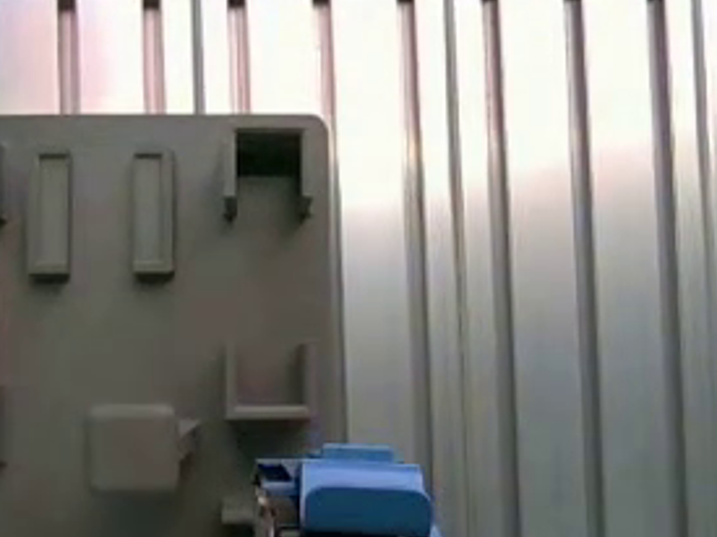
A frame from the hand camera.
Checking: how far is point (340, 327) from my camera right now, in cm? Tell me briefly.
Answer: 48 cm from the camera.
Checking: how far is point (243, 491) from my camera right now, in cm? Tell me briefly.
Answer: 46 cm from the camera.
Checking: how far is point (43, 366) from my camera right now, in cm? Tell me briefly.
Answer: 45 cm from the camera.
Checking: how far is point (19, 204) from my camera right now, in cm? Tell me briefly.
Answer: 46 cm from the camera.
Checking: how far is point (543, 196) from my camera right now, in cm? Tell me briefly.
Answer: 50 cm from the camera.
